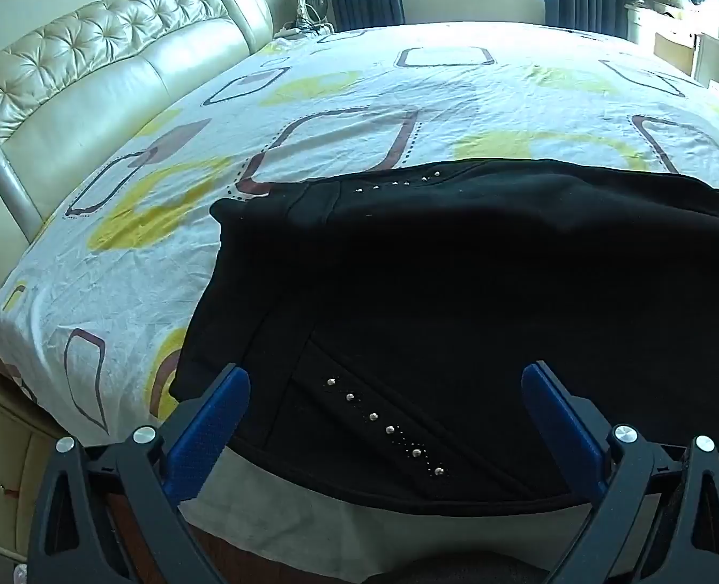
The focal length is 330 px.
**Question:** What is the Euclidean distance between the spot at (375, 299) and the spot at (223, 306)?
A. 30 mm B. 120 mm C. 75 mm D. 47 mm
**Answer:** B

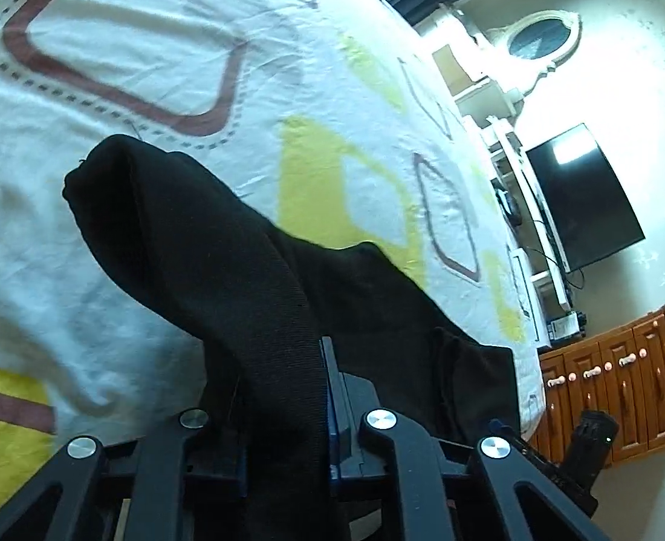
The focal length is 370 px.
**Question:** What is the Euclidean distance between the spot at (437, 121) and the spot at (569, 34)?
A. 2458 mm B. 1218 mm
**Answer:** A

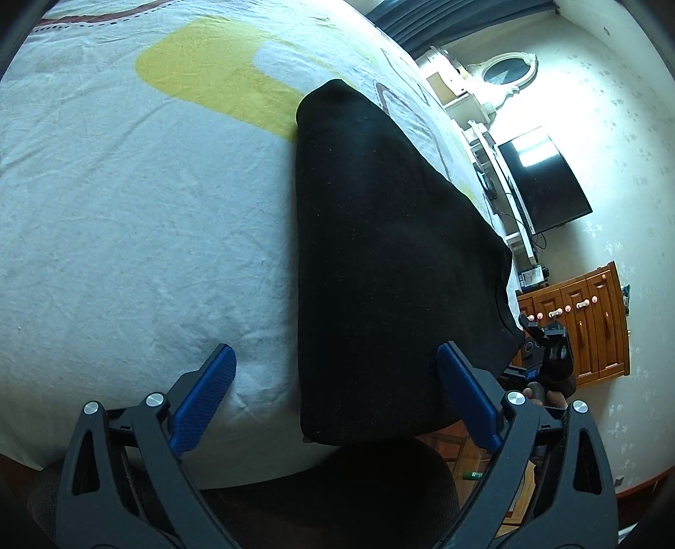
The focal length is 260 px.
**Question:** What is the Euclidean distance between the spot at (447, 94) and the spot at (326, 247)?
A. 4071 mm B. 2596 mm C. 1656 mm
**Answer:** B

